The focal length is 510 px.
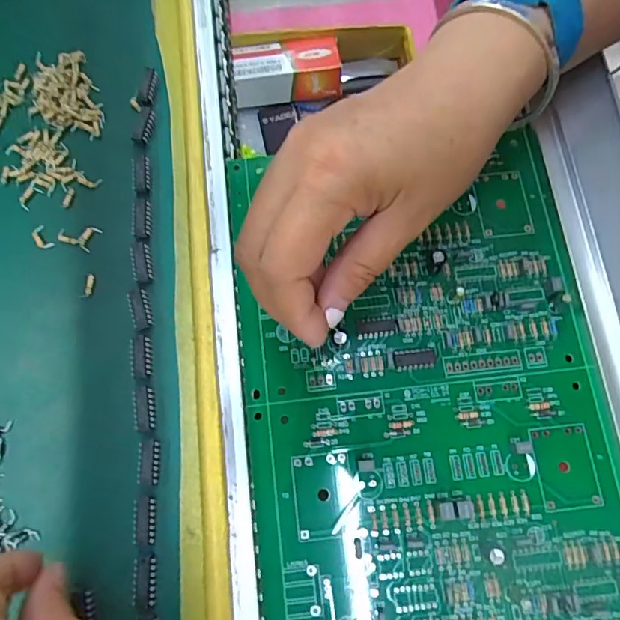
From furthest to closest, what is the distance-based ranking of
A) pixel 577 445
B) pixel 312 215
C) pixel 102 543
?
pixel 577 445 > pixel 102 543 > pixel 312 215

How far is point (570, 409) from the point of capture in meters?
0.240

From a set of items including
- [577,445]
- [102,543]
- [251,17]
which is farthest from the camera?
[251,17]

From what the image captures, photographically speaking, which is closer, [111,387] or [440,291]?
[111,387]

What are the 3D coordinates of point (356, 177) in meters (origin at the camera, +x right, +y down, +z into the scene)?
(0.016, -0.044, 0.171)

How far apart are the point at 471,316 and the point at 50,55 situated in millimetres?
264

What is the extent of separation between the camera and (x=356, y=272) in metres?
0.200

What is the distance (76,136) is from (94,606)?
8.73 inches

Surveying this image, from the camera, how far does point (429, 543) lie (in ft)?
0.736

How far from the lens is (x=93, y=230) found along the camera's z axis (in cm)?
25.4

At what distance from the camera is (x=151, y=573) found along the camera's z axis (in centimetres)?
20.8

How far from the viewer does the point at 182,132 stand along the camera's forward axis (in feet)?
0.887

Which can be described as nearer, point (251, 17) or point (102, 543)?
point (102, 543)

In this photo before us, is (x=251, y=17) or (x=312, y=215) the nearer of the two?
(x=312, y=215)

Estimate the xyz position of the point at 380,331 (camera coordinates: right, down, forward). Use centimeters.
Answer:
(3.4, 1.0, 24.9)

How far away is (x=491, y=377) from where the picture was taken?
245 millimetres

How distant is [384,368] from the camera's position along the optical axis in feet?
0.804

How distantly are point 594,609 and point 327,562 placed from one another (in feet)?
0.371

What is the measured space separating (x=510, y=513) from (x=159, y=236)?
20.6cm

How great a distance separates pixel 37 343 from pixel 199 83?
0.162 m

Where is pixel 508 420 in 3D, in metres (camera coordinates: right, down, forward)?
(0.092, 0.051, 0.238)

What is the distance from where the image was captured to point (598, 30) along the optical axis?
0.238m

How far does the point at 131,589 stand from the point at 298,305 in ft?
0.438
